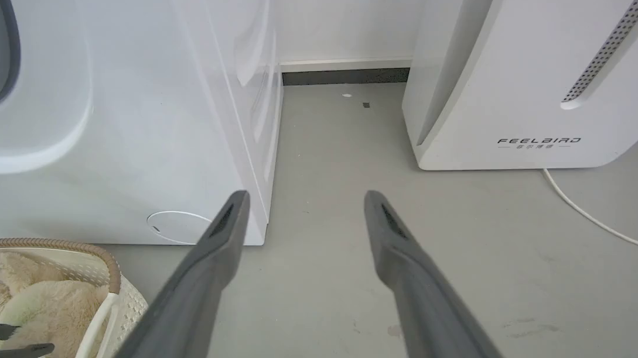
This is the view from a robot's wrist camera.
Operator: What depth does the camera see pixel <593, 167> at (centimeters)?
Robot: Roughly 61.1 centimeters
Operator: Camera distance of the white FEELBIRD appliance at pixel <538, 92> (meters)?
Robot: Roughly 0.441 meters
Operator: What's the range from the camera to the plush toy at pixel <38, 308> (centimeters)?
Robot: Roughly 31.7 centimeters
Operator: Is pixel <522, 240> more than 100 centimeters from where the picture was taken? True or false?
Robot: False
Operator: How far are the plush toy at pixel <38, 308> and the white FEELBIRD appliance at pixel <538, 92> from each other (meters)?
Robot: Roughly 0.735 meters
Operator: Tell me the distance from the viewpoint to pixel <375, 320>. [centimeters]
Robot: Roughly 44.6 centimeters
